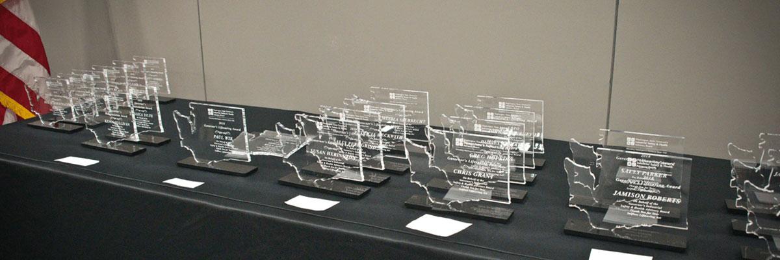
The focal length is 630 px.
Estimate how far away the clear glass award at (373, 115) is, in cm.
234.6
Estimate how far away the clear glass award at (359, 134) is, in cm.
214.1
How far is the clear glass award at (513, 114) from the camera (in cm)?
239.6
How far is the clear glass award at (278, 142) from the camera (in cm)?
253.5
